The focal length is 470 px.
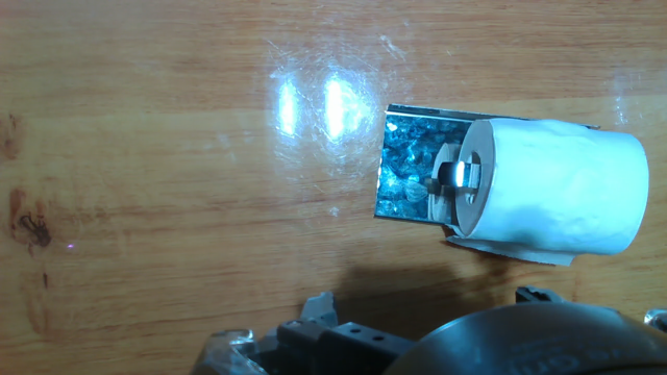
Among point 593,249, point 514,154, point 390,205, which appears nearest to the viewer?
point 514,154

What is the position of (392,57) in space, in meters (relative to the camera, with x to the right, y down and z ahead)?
(0.047, -0.119, 0.422)

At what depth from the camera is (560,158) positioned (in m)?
0.314

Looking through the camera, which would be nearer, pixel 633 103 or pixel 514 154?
pixel 514 154

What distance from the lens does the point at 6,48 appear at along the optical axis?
423 millimetres

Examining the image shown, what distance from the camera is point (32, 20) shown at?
0.423 m

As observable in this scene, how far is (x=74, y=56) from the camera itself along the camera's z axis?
0.423 metres

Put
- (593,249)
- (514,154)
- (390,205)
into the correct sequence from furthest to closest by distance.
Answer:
(390,205) > (593,249) > (514,154)

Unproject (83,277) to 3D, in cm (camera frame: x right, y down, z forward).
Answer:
(-23.2, 7.9, 42.9)

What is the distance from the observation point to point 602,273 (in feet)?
1.400

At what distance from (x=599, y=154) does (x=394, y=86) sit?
0.177 metres

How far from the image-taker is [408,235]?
42.6 centimetres

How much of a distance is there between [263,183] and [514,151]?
217 mm

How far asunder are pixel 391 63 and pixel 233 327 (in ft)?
0.912

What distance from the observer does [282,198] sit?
0.426 metres

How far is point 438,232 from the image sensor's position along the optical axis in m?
0.426

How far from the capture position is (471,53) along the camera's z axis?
0.422m

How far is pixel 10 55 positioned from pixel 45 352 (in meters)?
0.271

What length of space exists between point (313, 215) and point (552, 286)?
0.741ft

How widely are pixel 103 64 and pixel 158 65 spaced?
0.162ft

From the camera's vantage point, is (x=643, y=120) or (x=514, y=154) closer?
(x=514, y=154)

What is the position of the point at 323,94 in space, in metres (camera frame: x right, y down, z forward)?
(-0.015, -0.087, 0.423)

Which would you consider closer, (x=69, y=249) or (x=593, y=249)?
(x=593, y=249)
